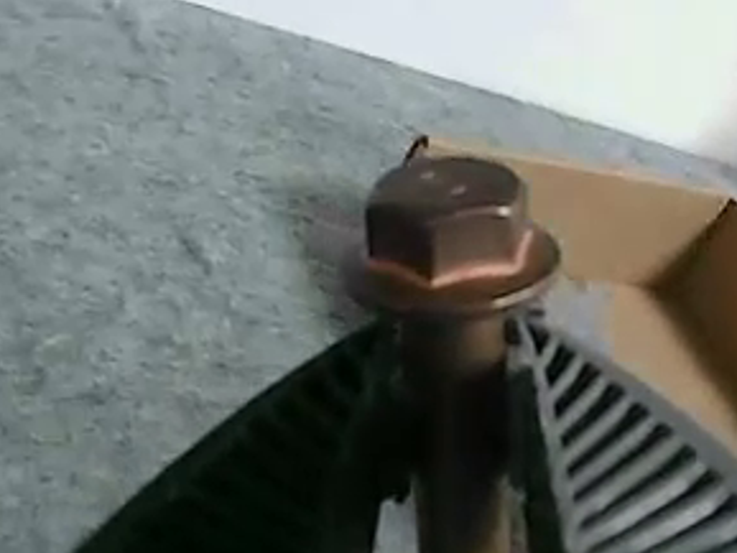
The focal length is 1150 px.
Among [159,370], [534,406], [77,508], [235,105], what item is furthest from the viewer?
[235,105]

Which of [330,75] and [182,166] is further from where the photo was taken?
[330,75]

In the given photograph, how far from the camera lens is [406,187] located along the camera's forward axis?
0.378 feet

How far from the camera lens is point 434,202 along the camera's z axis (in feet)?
0.367

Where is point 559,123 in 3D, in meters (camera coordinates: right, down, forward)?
(0.097, -0.077, 0.574)

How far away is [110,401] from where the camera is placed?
0.302 metres

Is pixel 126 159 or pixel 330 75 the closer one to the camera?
pixel 126 159

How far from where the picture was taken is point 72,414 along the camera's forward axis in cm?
29.3

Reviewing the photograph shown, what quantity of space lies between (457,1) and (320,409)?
43.2 cm

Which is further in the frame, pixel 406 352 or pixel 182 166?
pixel 182 166

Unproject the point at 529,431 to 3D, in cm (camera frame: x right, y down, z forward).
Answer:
(1.5, 1.5, 11.1)

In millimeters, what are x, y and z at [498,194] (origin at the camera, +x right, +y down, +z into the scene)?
(13, -8, 113)

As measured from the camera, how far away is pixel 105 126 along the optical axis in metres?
0.393

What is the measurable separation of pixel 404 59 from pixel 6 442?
1.024 ft

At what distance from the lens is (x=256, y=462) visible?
10.9 centimetres

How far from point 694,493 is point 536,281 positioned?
0.088ft

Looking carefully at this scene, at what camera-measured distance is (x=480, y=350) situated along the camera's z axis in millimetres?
118

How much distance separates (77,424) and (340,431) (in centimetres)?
19.0

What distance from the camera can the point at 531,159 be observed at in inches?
15.69

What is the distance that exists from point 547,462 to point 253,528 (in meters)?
0.026

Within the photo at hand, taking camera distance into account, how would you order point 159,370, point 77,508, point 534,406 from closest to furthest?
point 534,406 → point 77,508 → point 159,370

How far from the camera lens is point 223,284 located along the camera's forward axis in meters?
0.357

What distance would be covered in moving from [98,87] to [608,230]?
19.5 cm
